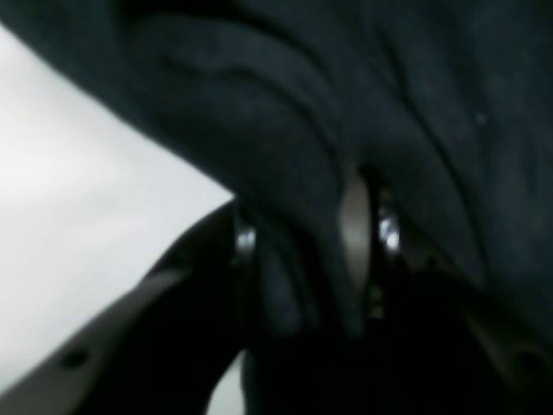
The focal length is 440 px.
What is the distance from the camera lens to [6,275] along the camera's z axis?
0.166 metres

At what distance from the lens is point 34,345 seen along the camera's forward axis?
0.577ft

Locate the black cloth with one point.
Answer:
(508, 106)

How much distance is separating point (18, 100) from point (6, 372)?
11.1 centimetres

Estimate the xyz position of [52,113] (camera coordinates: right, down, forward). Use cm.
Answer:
(-7.0, -3.0, 14.2)

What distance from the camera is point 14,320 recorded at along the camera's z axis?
173 millimetres

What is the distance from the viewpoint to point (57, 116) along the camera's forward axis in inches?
5.58

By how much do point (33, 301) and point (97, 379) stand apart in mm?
128

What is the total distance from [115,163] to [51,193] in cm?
2.6

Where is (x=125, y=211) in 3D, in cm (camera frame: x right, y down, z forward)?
(-5.0, 0.1, 15.1)

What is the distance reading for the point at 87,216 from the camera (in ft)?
0.504

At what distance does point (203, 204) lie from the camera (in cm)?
14.4

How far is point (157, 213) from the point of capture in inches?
5.87

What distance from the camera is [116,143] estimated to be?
14.2cm
